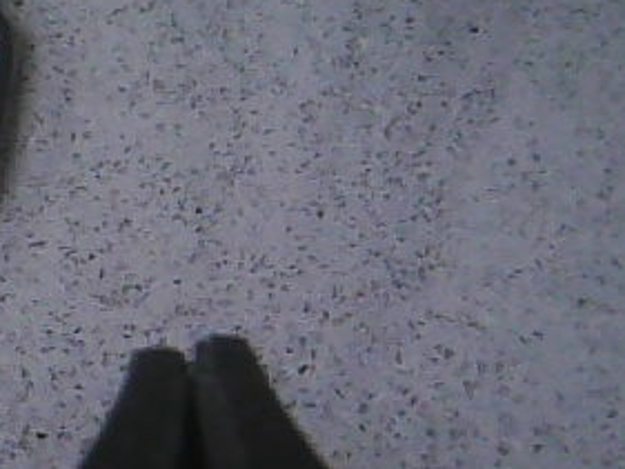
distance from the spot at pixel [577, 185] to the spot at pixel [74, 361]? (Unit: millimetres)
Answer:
About 153 millimetres.
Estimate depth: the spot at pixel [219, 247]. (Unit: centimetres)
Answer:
About 31.0 centimetres.
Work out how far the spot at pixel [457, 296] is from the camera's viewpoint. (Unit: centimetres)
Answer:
About 30.9 centimetres.
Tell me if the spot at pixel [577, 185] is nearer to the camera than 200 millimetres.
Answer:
No.
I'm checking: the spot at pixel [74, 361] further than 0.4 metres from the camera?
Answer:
No.
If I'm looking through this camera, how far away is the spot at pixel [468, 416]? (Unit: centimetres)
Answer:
About 29.4 centimetres.
